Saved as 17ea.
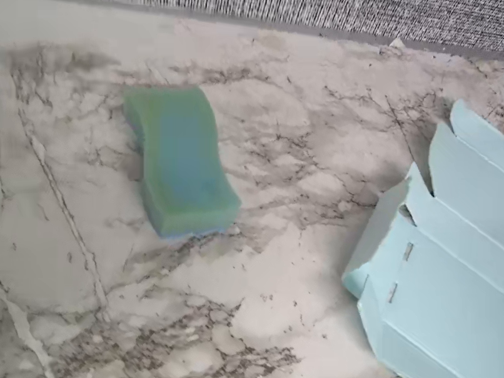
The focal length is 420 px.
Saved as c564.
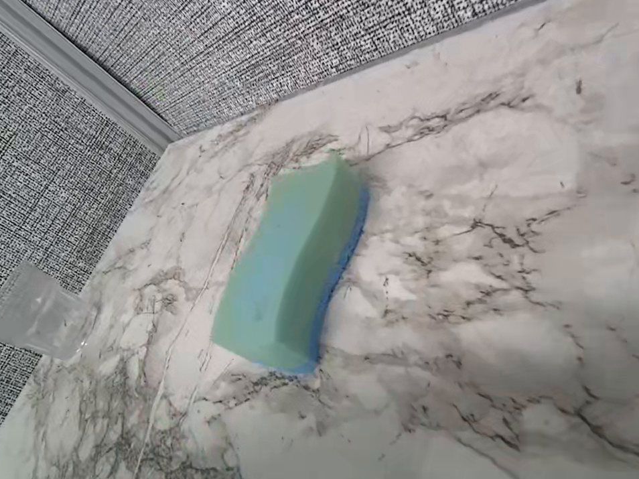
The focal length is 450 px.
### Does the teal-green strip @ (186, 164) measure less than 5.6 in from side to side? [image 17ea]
Yep

